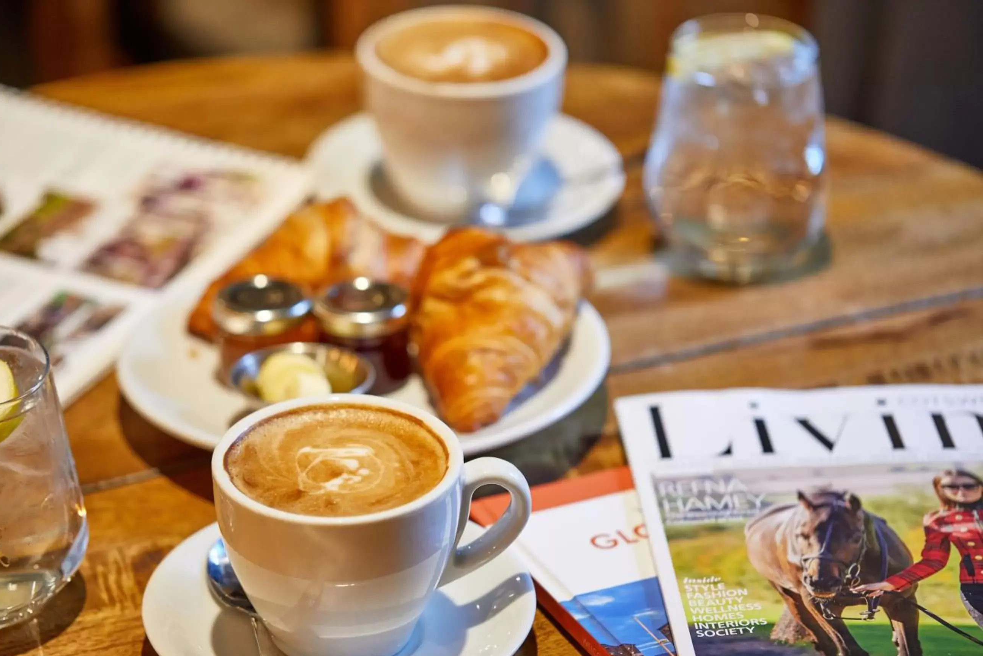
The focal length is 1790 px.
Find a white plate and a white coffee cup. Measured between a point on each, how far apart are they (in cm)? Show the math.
White plate: at (213, 405), depth ≈ 87.4 cm
White coffee cup: at (358, 554), depth ≈ 64.4 cm
Difference in the image plane ≈ 9.2 cm
Depth difference = 87.4 - 64.4 = 23.0 cm
Straight-line distance = √(difference in the image plane² + depth difference²) = √(9.2² + 23.0²) = 24.8 cm
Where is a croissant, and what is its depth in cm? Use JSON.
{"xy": [318, 255], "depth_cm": 94.9}
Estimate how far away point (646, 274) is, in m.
1.008
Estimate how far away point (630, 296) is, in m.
0.987
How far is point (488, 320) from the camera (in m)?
0.878
